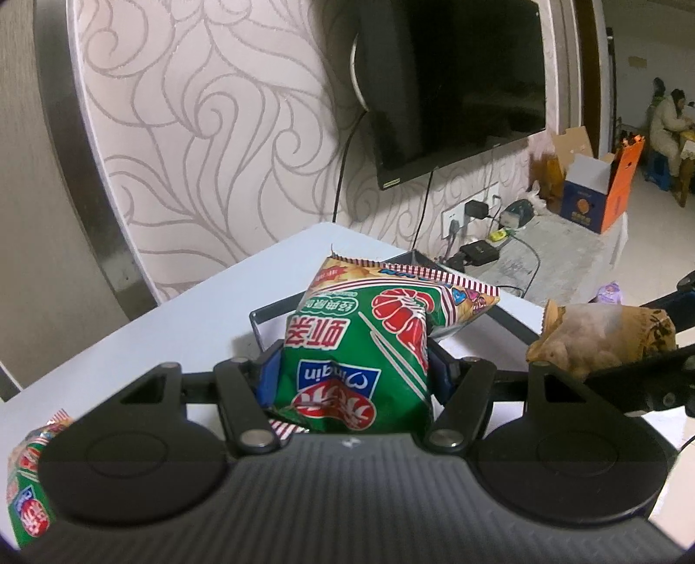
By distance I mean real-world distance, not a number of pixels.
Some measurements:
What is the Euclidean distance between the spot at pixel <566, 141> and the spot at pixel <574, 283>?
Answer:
Straight line: 65.7 centimeters.
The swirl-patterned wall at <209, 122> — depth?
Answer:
Somewhere near 42.7 centimeters.
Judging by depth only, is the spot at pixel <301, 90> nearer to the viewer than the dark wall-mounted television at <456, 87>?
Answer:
Yep
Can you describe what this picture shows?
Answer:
A black gripper holds a shiny green snack bag above a white table with a dark-rimmed tray, while a second bag is held up at the right and a television hangs on the patterned wall behind.
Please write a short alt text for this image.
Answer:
Robot gripper holding a green snack packet over a white table.
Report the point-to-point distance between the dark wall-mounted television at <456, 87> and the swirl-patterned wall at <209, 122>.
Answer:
The distance is about 52.9 centimeters.
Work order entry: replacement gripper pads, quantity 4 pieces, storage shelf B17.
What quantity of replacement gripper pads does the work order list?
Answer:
The work order lists 4 pieces.
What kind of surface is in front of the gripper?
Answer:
It is a plain white tabletop in an indoor room.
